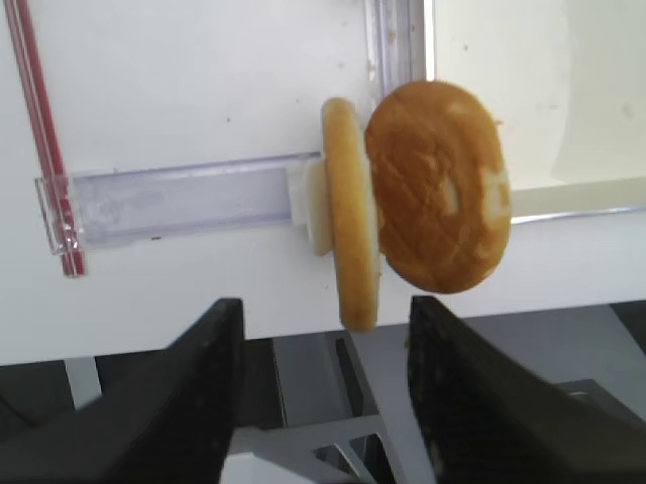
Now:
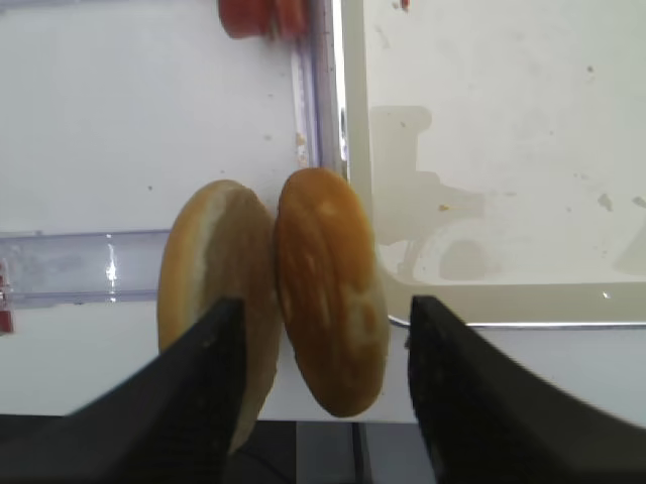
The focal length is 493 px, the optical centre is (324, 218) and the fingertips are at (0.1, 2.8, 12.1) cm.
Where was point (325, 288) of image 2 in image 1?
[453, 179]
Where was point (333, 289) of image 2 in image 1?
[466, 176]
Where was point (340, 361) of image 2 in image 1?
[470, 237]
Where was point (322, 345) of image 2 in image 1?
[440, 232]
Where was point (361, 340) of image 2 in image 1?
[498, 213]
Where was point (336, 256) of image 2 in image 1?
[473, 145]
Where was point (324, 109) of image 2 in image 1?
[398, 34]
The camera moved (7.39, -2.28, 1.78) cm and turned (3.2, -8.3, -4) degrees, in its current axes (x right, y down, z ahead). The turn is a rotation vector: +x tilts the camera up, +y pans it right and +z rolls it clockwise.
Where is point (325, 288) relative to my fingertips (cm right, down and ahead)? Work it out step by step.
In image 1: (453, 179)
Lens distortion: small
With the camera's turn undone = (453, 179) rotated by (-3.2, 8.3, 4) degrees = (534, 217)
Disparity in x = 534 - 325 = 209 px
Pixels from centre = 534 - 324 = 210 px
Depth = (focal length * move right - pixels from centre * move ahead) / disparity = (493 * 7.39 - 210 * 1.78) / 209 = (3643.27 - 373.8) / 209 = 3269.47 / 209 = 15.6 cm
Right of the camera = (x - centre x) * depth / focal length = (325 - 324) * 15.6 / 493 = 0.0 cm
Down from the camera = (y - centre y) * depth / focal length = (288 - 218) * 15.6 / 493 = 2.2 cm
From the fingertips = (right, down, depth) - fingertips = (0.0, 2.2, 15.6) - (0.1, 2.8, 12.1) = (-0.1, -0.6, 3.5) cm
Between the fingers? no
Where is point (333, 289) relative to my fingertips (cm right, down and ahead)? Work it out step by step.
In image 1: (466, 176)
Lens distortion: small
With the camera's turn undone = (466, 176) rotated by (-3.2, 8.3, 4) degrees = (549, 215)
Disparity in x = 549 - 333 = 216 px
Pixels from centre = 549 - 324 = 225 px
Depth = (focal length * move right - pixels from centre * move ahead) / disparity = (493 * 7.39 - 225 * 1.78) / 216 = (3643.27 - 400.5) / 216 = 3242.77 / 216 = 15.0 cm
Right of the camera = (x - centre x) * depth / focal length = (333 - 324) * 15.0 / 493 = 0.3 cm
Down from the camera = (y - centre y) * depth / focal length = (289 - 218) * 15.0 / 493 = 2.2 cm
From the fingertips = (right, down, depth) - fingertips = (0.3, 2.2, 15.0) - (0.1, 2.8, 12.1) = (0.2, -0.6, 2.9) cm
Between the fingers? no
